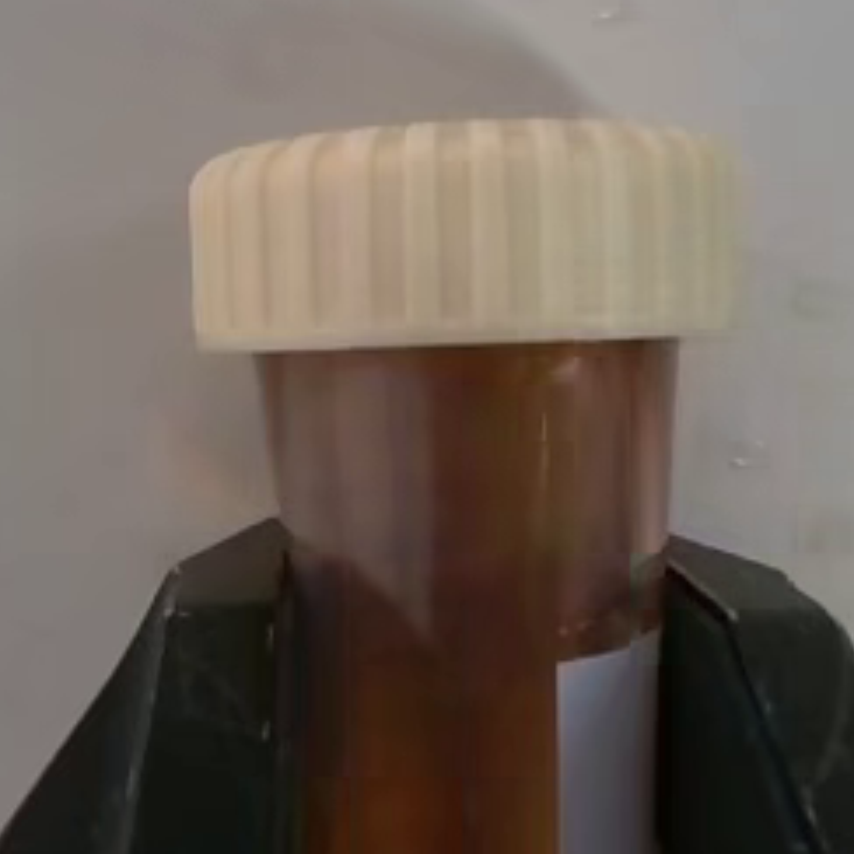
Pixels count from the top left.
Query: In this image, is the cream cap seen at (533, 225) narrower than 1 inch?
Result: yes
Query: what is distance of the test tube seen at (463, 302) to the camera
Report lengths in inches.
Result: 3 inches
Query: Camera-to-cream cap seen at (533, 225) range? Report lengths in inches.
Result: 3 inches
